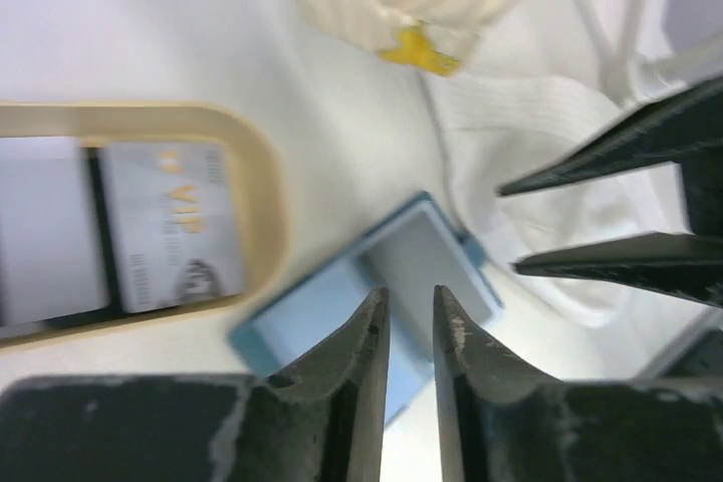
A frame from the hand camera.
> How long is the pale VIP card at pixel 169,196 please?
Roughly 0.086 metres.
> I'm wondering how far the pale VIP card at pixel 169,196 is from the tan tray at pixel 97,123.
Roughly 0.045 metres.
